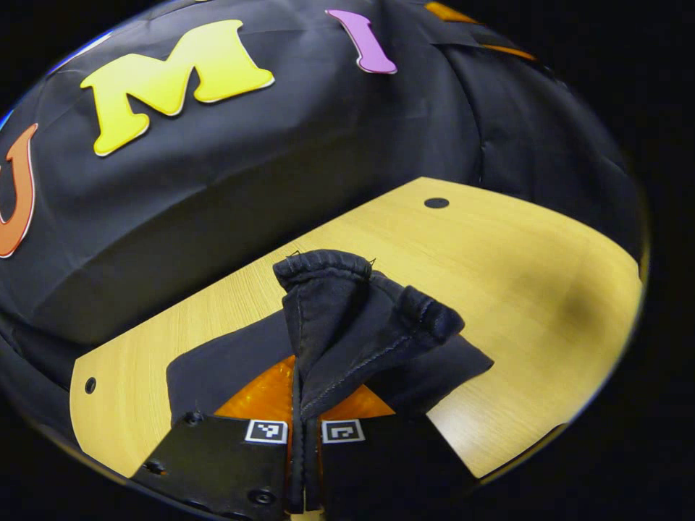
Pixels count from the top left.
What's the depth of the wooden table near x=499, y=261 in this frame? (Unit: metres)
0.294 meters
What's the camera's distance to the spot at x=190, y=305? (Unit: metres)
0.343 meters
Is the spot at x=288, y=383 nearer the camera than the spot at x=206, y=202 is? Answer yes or no.
yes
